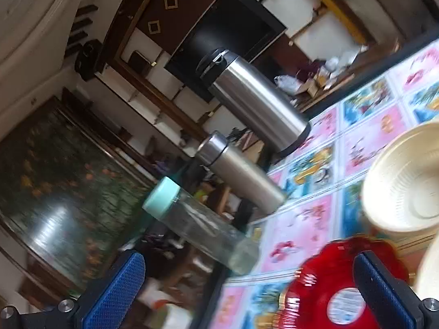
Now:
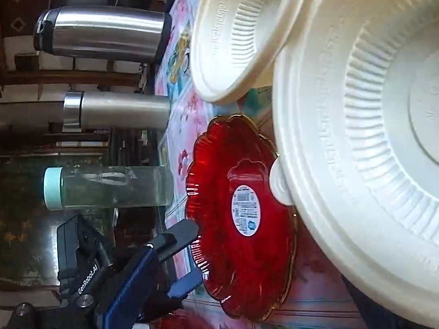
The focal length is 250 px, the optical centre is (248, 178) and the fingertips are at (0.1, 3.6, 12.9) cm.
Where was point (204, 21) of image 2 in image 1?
[379, 166]
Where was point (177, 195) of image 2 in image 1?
[258, 271]
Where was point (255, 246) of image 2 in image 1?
out of view
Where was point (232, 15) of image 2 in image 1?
[396, 172]
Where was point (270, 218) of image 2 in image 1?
[370, 315]
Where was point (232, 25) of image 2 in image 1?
[393, 179]
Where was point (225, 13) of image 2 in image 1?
[393, 168]
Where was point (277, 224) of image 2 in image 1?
[374, 320]
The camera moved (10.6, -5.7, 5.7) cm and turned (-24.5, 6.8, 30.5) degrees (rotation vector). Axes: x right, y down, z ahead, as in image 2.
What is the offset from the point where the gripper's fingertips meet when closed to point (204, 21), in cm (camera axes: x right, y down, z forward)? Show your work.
Same point in image 1: (379, 166)
Lens distortion: too large to triangulate
Depth ≈ 18.2 cm
Right of the camera ≈ -3.8 cm
Down from the camera ≈ -13.5 cm
From the fingertips = (right, down, depth) − fingertips = (-3.8, -13.5, 18.2) − (0.1, 3.6, 12.9) = (-3.9, -17.1, 5.3) cm
Between the fingers? no
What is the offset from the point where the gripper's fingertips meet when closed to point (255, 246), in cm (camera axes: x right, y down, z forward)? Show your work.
Same point in image 1: out of view, so can't triangulate
Depth ≈ 19.6 cm
Right of the camera = (x − centre x) × depth ÷ focal length = (255 − 248) × 19.6 ÷ 250 = 0.5 cm
Down from the camera = (y − centre y) × depth ÷ focal length = (246 − 178) × 19.6 ÷ 250 = 5.3 cm
From the fingertips = (right, down, depth) − fingertips = (0.5, 5.3, 19.6) − (0.1, 3.6, 12.9) = (0.4, 1.7, 6.7) cm
Between the fingers? no
